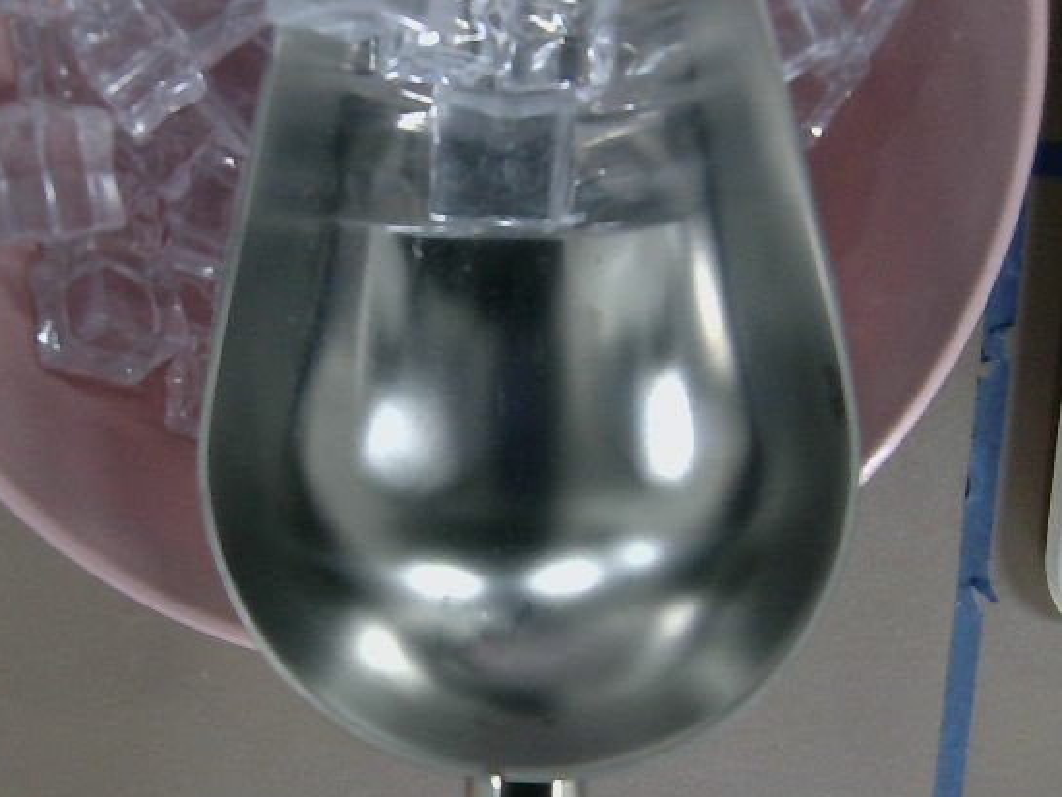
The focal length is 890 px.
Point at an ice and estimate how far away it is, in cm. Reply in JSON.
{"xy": [37, 155], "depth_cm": 17.3}
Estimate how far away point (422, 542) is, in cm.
14.0
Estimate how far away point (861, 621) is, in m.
0.278
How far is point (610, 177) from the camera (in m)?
0.158
